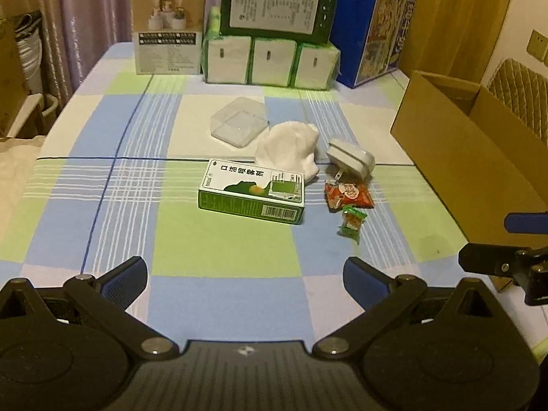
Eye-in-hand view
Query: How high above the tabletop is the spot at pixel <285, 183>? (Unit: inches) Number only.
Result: 1
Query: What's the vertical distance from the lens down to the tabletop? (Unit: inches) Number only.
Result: 10
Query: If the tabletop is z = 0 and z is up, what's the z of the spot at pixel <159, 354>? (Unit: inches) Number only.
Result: 8
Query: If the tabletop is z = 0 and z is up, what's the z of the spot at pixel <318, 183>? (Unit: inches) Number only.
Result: 0
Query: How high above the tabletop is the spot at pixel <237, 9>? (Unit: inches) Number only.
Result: 6
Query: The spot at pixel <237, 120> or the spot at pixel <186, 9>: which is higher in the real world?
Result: spot at pixel <186, 9>
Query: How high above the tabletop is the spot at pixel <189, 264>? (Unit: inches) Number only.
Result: 0
